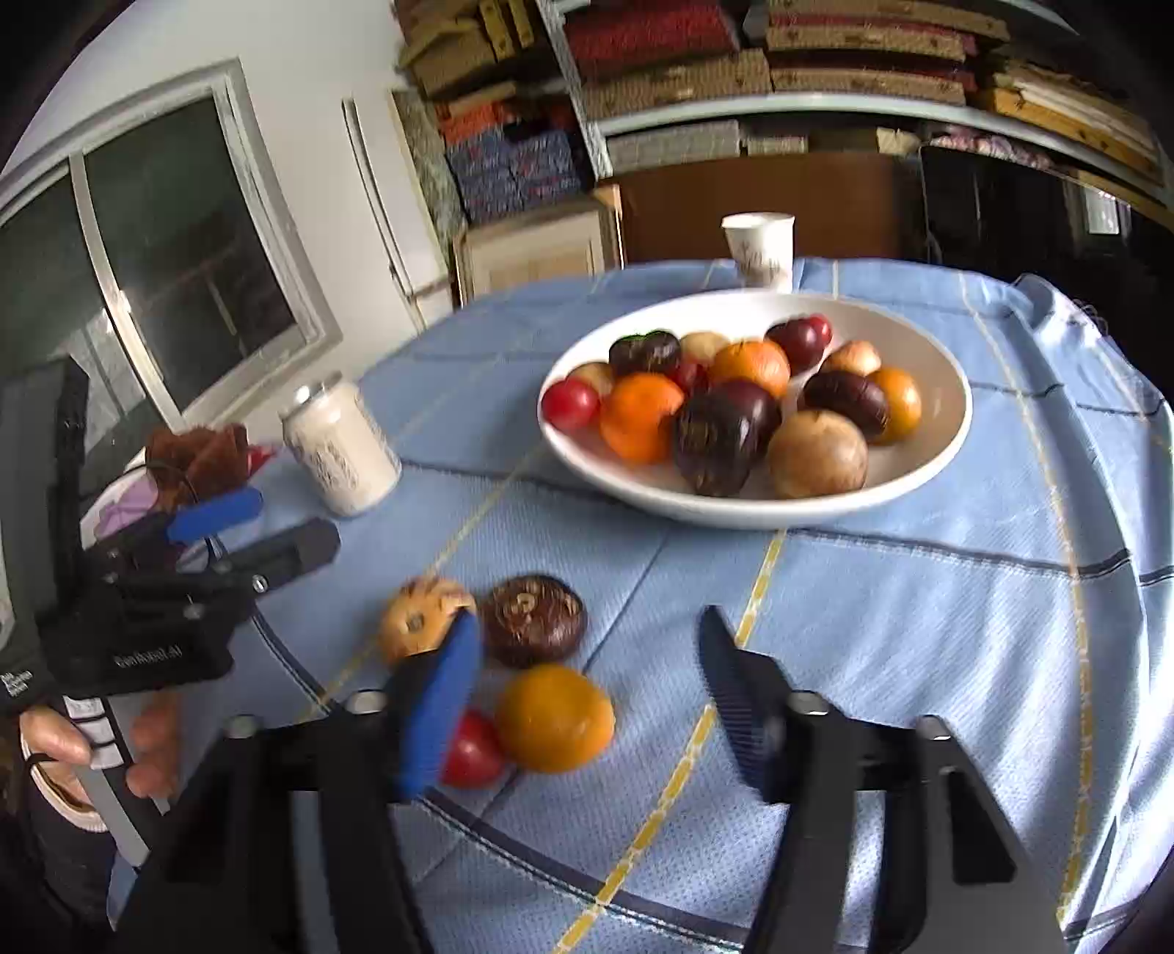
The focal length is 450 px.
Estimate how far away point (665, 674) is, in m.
0.156
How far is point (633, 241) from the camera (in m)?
1.187
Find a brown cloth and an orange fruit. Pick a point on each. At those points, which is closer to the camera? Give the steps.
Brown cloth: at (213, 459), depth: about 55.9 cm
Orange fruit: at (637, 412), depth: about 21.3 cm
Compare the depths: 21.3 < 55.9
Closer: orange fruit
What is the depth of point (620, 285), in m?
0.535
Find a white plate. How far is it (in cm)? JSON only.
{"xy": [743, 312], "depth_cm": 32.4}
